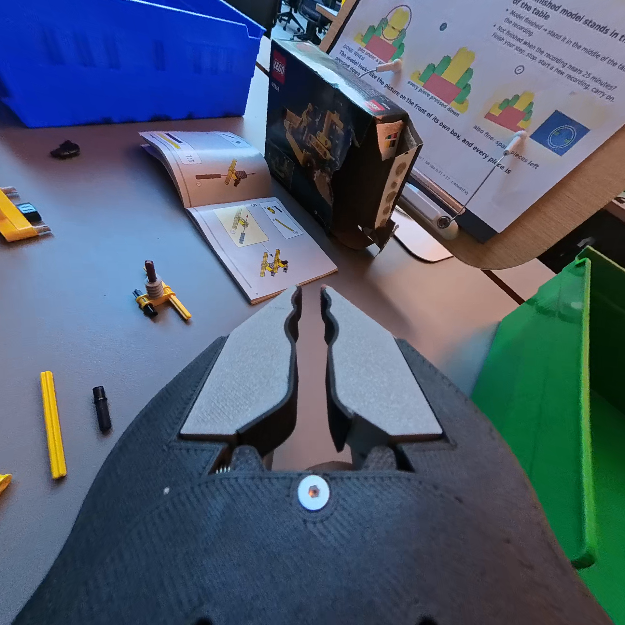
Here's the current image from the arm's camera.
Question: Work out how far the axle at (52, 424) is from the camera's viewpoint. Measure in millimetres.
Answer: 129

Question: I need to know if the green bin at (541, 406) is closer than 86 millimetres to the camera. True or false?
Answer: false

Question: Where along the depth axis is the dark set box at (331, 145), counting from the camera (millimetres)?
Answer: 242

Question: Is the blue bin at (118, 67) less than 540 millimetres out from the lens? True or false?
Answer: true

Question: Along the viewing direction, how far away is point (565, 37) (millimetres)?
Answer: 211

